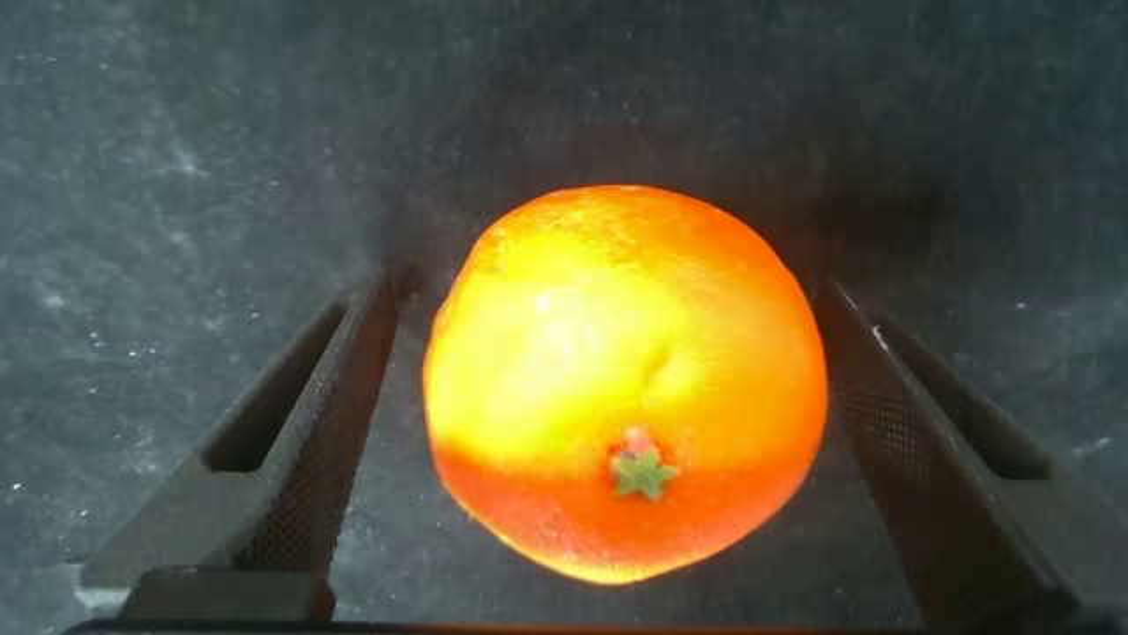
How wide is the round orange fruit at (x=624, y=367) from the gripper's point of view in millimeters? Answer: Somewhere near 68mm.
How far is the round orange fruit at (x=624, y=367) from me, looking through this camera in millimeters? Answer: 82mm, roughly.
